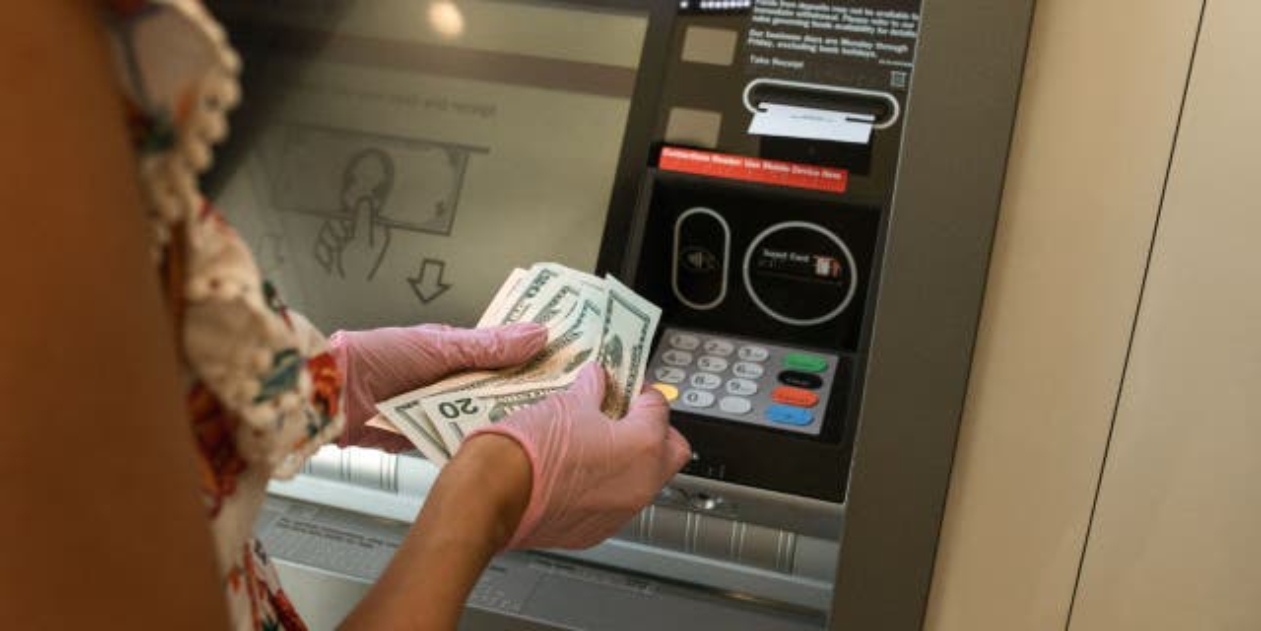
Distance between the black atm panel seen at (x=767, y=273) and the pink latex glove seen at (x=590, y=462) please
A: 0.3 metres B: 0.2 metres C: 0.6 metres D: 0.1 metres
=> B
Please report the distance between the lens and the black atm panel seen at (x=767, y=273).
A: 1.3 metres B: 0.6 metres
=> A
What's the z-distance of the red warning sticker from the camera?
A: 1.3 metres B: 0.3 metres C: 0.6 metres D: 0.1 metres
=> A
